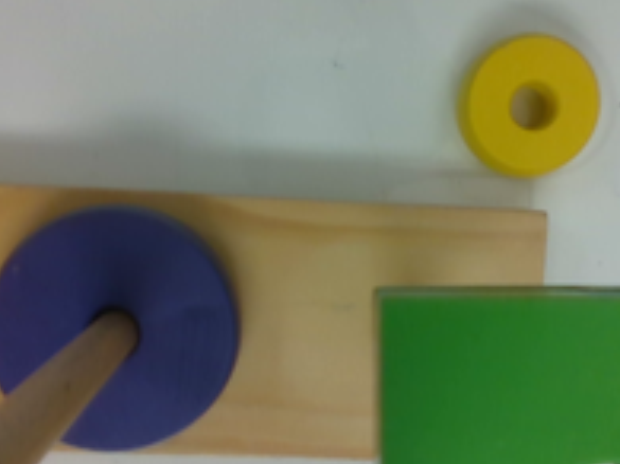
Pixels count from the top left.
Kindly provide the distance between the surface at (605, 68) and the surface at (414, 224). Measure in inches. Around 3.5 in, point to point.
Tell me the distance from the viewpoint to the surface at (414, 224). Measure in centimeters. The camera is 31.9 cm from the surface at (414, 224).
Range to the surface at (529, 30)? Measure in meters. Somewhere near 0.336 m.
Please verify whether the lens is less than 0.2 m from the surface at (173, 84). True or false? False.
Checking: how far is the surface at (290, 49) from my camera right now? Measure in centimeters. 33.5 cm or so.
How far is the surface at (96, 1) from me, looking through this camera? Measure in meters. Approximately 0.333 m.
